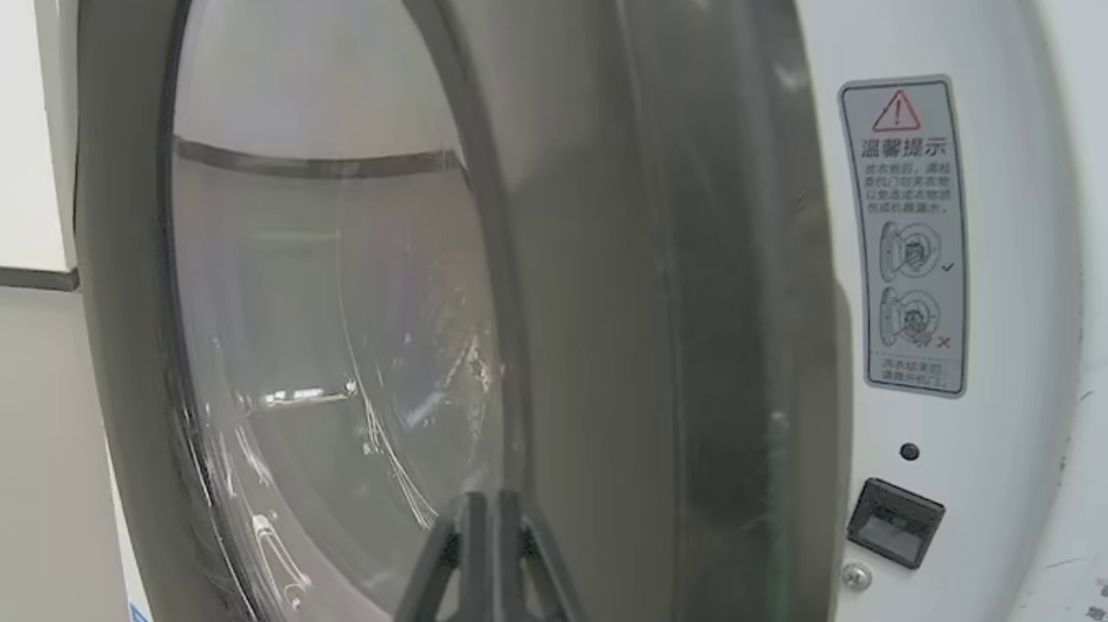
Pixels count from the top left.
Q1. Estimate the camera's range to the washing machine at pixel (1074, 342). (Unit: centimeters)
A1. 18.6 cm

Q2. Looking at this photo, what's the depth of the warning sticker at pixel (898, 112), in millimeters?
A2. 205 mm

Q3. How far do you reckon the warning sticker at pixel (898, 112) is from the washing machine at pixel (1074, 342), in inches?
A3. 2.8 in

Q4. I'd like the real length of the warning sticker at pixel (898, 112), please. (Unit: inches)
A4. 3.2 in

